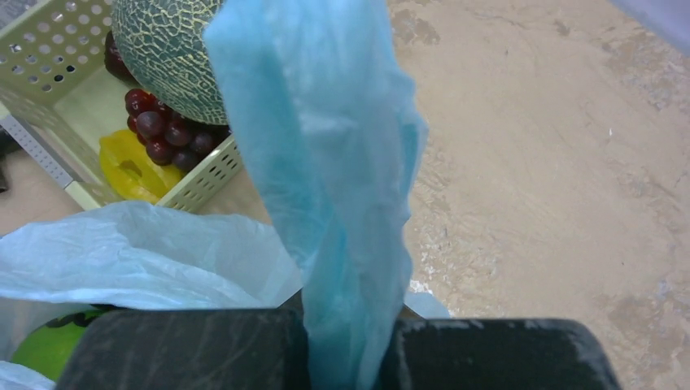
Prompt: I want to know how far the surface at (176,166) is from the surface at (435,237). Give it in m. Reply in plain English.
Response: Straight-line distance, the surface at (176,166) to the surface at (435,237): 0.253 m.

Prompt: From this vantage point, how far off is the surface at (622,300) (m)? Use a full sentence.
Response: The surface at (622,300) sits 0.357 m from the camera.

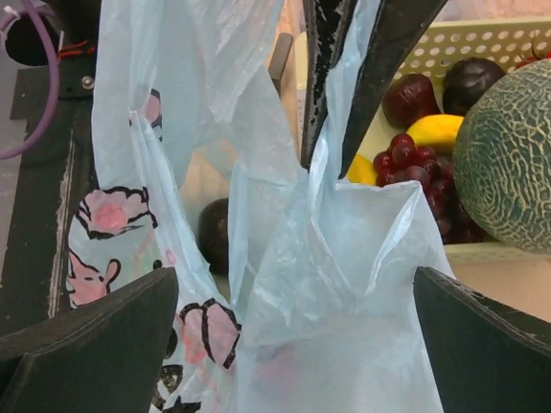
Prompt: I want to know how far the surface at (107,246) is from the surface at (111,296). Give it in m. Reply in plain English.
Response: Straight-line distance, the surface at (107,246) to the surface at (111,296): 0.137 m.

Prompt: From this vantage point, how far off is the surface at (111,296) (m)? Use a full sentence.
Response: The surface at (111,296) sits 0.115 m from the camera.

